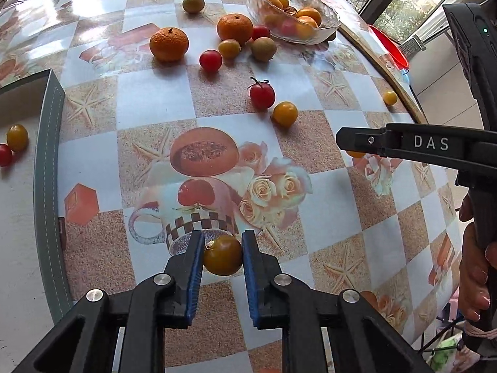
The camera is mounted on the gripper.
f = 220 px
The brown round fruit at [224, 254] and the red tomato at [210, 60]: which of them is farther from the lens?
The red tomato.

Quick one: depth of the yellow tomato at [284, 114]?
7.0 in.

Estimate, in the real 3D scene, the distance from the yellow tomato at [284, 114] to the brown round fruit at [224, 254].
5.0 in.

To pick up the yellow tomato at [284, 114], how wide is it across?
0.8 in.

